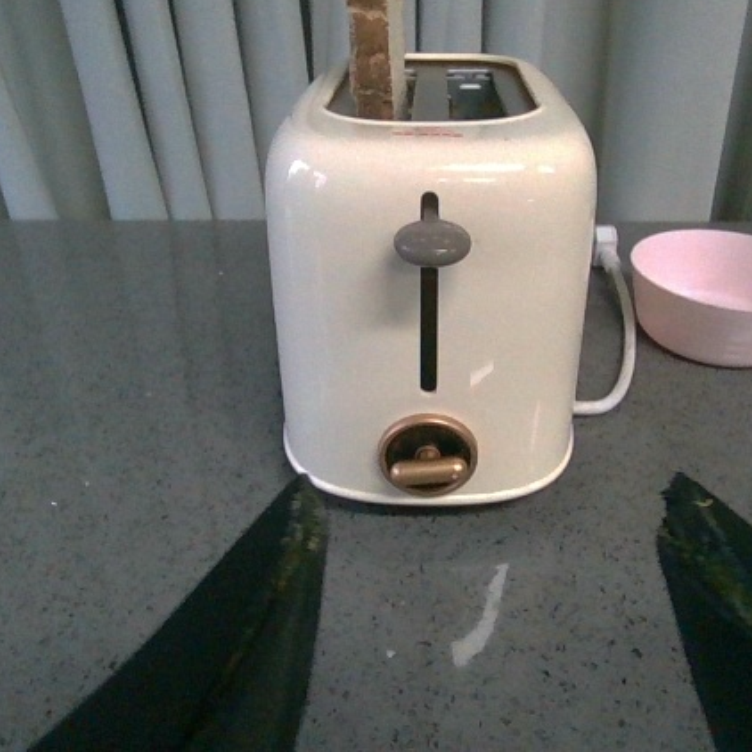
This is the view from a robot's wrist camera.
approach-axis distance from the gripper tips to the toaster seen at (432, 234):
12.6 centimetres
